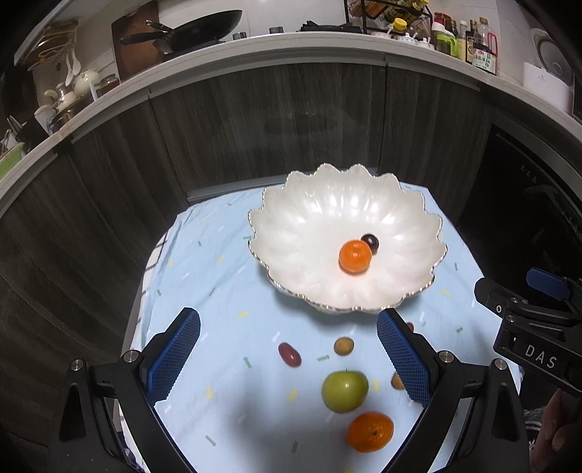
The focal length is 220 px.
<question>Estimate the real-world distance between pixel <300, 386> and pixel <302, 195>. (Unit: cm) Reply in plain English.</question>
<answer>The distance separating pixel <300, 386> and pixel <302, 195> is roughly 30.6 cm.</answer>
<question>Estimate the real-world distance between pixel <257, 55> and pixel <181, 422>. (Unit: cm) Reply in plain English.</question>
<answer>The distance separating pixel <257, 55> and pixel <181, 422> is roughly 66.9 cm.</answer>
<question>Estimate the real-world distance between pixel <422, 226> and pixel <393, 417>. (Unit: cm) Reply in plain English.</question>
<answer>The distance separating pixel <422, 226> and pixel <393, 417> is roughly 27.8 cm.</answer>
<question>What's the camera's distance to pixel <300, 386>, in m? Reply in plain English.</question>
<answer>In this image, the depth of pixel <300, 386> is roughly 0.219 m.</answer>
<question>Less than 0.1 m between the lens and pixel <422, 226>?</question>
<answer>No.</answer>
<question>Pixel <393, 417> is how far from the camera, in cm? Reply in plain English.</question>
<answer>The distance from the camera to pixel <393, 417> is 17.4 cm.</answer>
